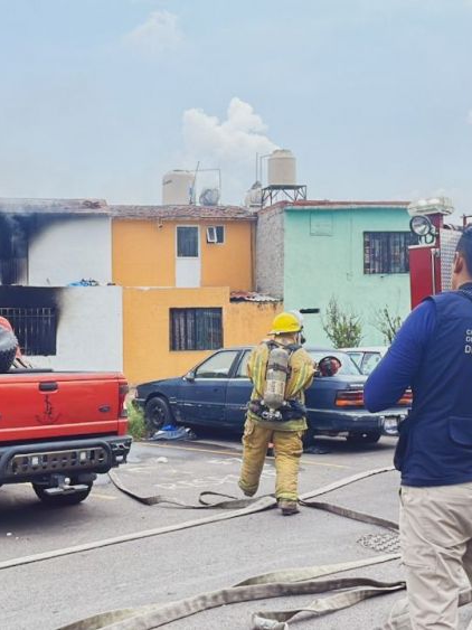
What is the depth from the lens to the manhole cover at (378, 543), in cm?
569.5
